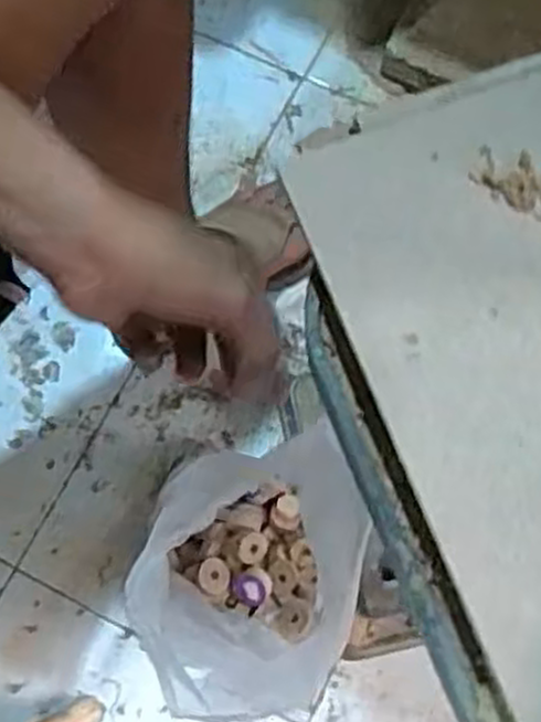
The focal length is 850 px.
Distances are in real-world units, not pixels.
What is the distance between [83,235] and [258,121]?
59.7 cm

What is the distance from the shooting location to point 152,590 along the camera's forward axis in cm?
53.3

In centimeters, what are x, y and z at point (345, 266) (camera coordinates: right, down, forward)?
(2.9, -3.7, 32.7)

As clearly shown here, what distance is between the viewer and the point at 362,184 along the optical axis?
33.8 centimetres

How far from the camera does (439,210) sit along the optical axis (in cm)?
33.3

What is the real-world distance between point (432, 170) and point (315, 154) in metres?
0.05

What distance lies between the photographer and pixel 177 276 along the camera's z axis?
0.38 metres

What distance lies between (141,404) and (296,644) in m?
0.28

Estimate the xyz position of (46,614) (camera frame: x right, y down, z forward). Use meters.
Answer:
(-0.202, 0.227, 0.777)

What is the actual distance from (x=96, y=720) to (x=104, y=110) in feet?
1.68

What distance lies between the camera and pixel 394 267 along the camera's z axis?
1.071 feet

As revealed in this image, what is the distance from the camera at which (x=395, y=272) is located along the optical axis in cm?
32.6

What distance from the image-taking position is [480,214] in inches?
13.08

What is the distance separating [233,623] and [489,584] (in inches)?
17.47

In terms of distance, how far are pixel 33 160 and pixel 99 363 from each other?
0.50 m

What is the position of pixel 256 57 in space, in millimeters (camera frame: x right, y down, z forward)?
(-15, -341, 937)

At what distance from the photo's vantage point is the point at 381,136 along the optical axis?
342 mm

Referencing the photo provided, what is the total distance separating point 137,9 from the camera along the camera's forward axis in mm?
496
